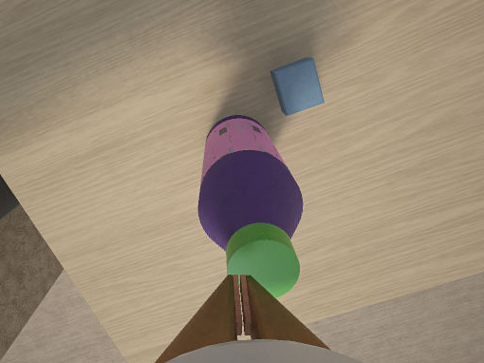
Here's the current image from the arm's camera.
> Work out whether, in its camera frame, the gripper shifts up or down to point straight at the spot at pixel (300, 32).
Up
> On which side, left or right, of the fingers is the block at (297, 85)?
Right
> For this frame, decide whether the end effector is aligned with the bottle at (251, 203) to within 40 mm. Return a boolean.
True
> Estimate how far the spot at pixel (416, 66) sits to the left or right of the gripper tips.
163 mm to the right
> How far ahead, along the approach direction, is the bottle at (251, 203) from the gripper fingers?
36 mm
